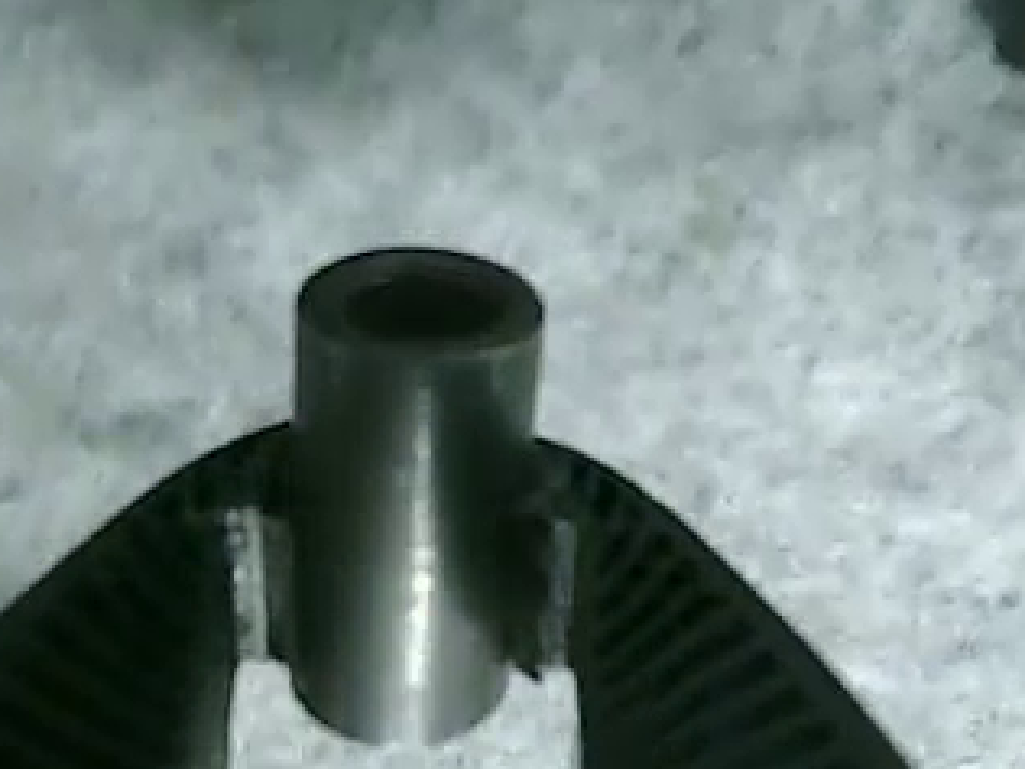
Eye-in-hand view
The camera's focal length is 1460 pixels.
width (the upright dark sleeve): 2 centimetres
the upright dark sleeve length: 4 centimetres
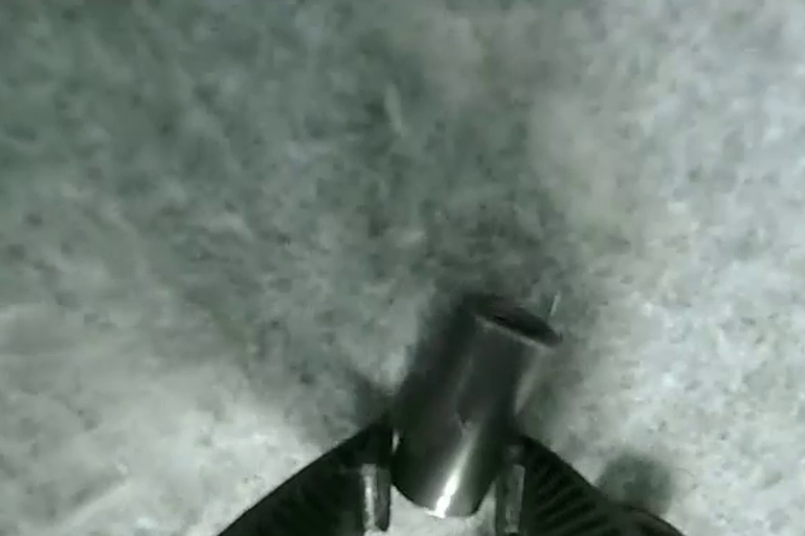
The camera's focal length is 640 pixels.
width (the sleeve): 2 centimetres
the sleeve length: 4 centimetres
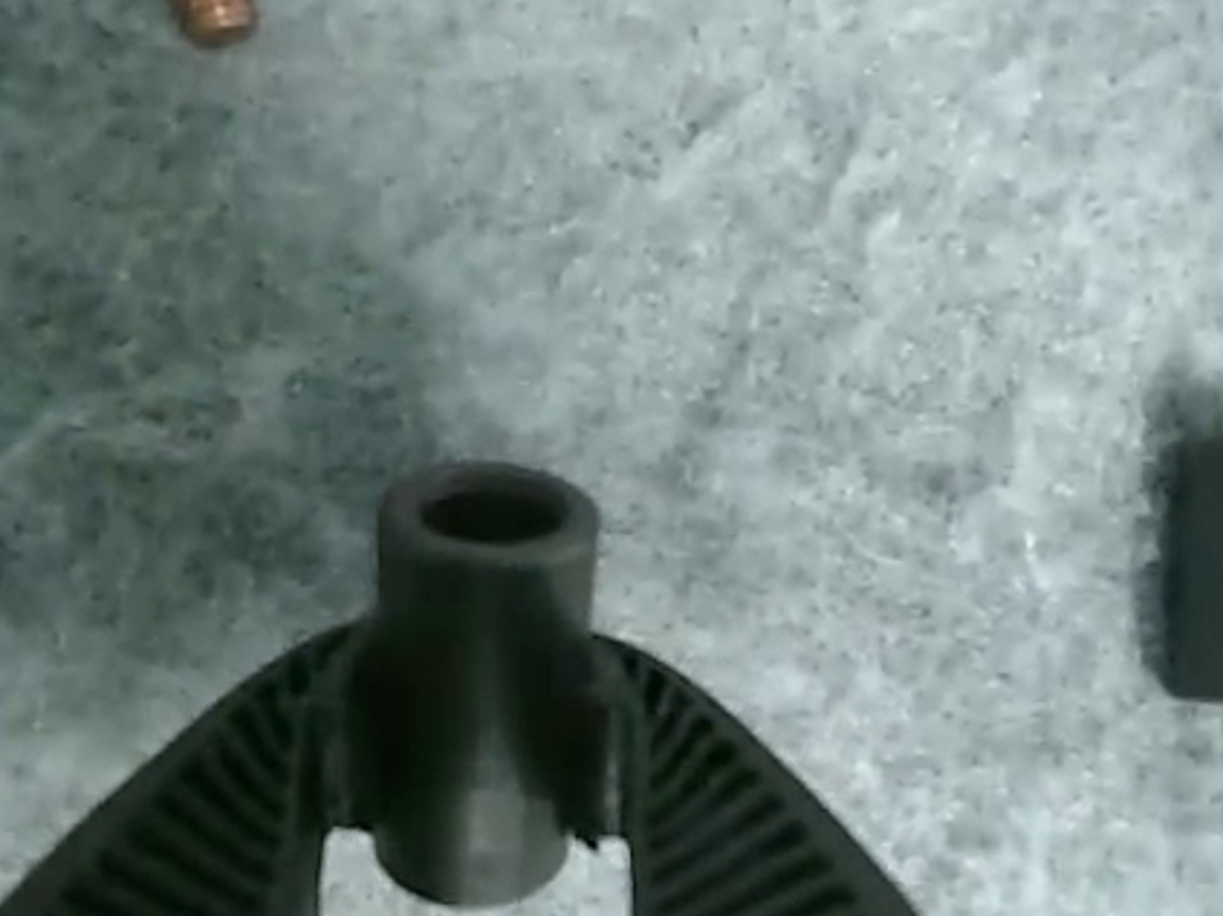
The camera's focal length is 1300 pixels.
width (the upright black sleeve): 2 centimetres
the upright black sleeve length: 4 centimetres
